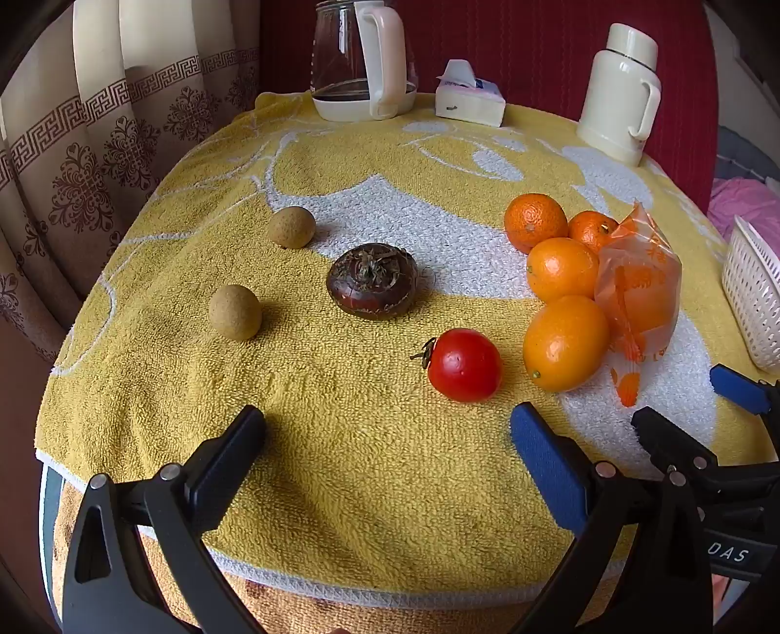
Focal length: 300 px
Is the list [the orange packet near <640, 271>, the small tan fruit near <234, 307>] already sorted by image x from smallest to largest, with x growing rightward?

No.

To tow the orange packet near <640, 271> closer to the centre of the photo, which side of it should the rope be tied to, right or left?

Left.

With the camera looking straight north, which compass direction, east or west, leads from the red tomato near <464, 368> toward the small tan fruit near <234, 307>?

West.

